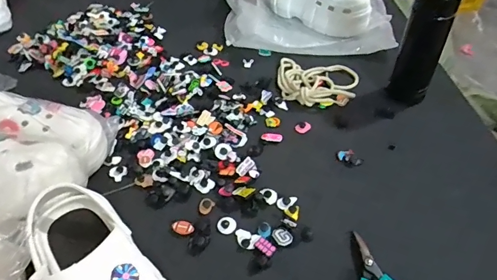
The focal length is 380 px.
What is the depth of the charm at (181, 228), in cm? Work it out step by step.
Opposite edges: (171, 225), (194, 230)
Actual span ≈ 3.1 cm
Span in pixels = √((194 - 171)² + (230 - 225)²) = 24 px
Distance from the camera = focal length × actual span / span in pixels = 380 × 3.1 / 24 = 49.1 cm
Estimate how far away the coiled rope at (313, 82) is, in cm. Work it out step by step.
Opposite edges: (277, 72), (358, 82)
Actual span ≈ 15.1 cm
Span in pixels = √((358 - 277)² + (82 - 72)²) = 82 px
Distance from the camera = focal length × actual span / span in pixels = 380 × 15.1 / 82 = 70.0 cm
